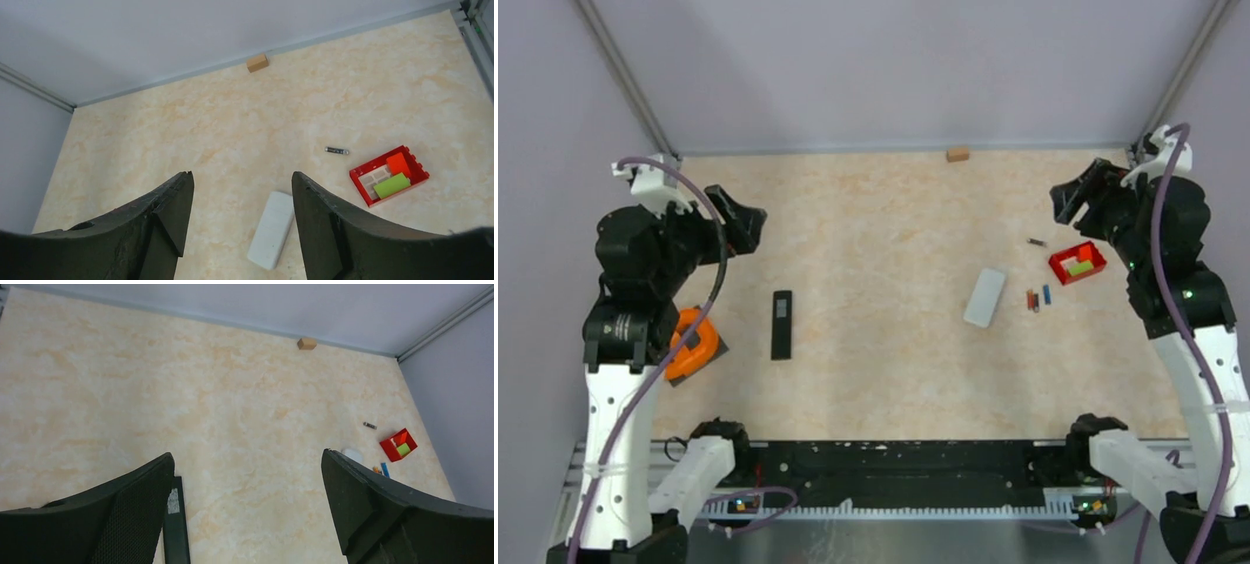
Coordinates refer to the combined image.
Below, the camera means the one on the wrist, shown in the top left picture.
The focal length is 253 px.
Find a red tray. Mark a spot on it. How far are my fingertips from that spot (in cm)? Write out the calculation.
Where the fingertips would meet: at (240, 176), depth ≈ 14.9 cm
Red tray: at (360, 188), depth ≈ 42.0 cm
Ahead = object depth − fingertip depth = 42.0 − 14.9 = 27.1 cm
Right of the fingertips ≈ 19.3 cm
Down from the fingertips ≈ 5.8 cm
Distance = √(ahead² + right² + down²) = √(27.1² + 19.3² + 5.8²) = 33.8 cm
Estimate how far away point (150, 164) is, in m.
0.65
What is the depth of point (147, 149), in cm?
67.3
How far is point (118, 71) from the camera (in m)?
0.75
